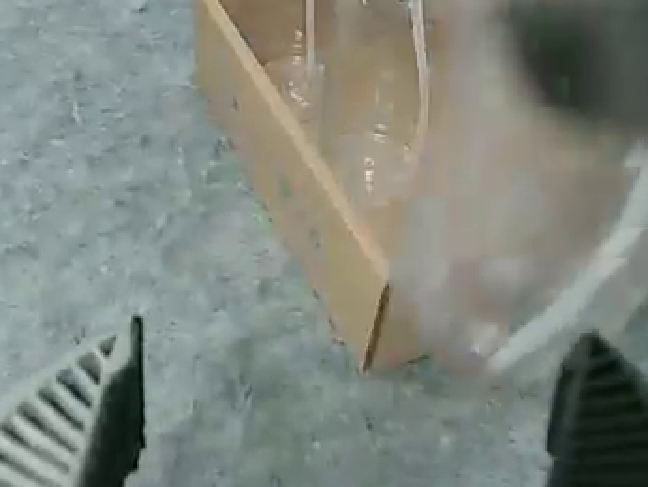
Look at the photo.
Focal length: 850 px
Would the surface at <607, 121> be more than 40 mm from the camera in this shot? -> Yes
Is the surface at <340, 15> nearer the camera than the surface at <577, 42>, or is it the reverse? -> The surface at <577, 42>
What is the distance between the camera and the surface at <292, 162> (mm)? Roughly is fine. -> Around 266 mm
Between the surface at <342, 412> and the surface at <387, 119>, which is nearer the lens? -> The surface at <342, 412>
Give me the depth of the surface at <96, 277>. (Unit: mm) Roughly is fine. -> Around 281 mm
